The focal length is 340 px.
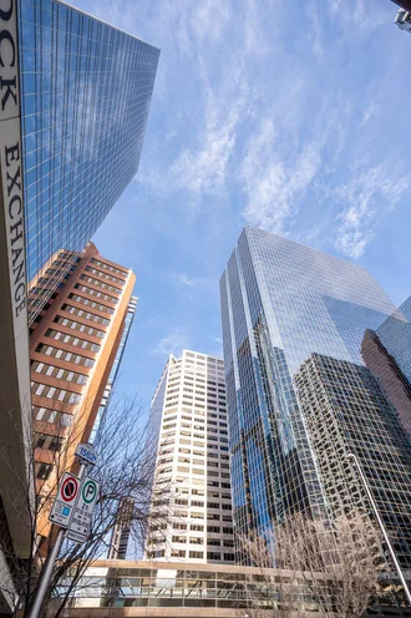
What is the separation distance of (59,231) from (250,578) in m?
38.5

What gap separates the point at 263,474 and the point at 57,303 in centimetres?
5343

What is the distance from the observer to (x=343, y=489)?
188ft

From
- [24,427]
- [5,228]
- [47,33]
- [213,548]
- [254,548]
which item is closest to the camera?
[5,228]

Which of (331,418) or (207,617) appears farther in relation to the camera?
(331,418)

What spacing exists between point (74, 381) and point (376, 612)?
137ft

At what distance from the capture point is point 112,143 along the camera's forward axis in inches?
1829

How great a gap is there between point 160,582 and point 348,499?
39005 millimetres

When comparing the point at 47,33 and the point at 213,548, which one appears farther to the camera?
the point at 213,548

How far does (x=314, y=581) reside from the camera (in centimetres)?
2284

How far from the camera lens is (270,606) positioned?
29.0 m

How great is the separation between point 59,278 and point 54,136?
1133 inches

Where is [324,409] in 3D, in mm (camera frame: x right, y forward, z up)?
(25893, 72033, -21894)

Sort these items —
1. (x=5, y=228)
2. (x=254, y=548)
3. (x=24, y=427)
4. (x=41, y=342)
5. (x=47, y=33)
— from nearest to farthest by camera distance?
(x=5, y=228) < (x=24, y=427) < (x=47, y=33) < (x=254, y=548) < (x=41, y=342)

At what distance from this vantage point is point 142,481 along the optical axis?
10.4m

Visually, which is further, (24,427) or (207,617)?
(207,617)

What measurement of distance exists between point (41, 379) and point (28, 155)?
2658cm

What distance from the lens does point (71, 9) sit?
1104 inches

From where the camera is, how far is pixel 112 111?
4336cm

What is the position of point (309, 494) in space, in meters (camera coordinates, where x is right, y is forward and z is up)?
(17.47, 55.01, -31.07)

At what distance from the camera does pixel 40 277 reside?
3980cm

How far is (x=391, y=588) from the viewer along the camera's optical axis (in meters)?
40.2

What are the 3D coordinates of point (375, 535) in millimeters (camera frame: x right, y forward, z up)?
(18288, 34866, -24329)
